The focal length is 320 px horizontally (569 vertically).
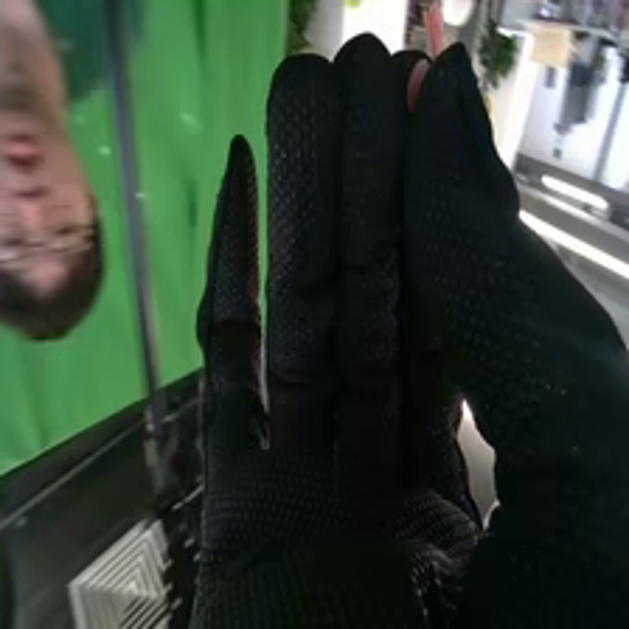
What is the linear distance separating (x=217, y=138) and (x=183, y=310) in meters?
0.43

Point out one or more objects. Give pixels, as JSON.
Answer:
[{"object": "thin pink stem", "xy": [433, 26]}]

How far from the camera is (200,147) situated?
1.23m

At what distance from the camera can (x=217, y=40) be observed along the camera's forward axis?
1.17 m

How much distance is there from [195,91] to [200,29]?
122mm

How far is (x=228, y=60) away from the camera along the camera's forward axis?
1.22m

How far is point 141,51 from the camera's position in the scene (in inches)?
40.99

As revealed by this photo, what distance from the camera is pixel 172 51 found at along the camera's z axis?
43.09 inches

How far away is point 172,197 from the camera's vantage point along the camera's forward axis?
121.9cm

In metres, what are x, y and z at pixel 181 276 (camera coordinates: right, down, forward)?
(-0.565, -0.084, 1.311)

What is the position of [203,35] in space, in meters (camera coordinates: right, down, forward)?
(-0.412, -0.564, 1.140)

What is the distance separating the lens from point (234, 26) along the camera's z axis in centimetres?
119.5

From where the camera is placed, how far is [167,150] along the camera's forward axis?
1.16 meters
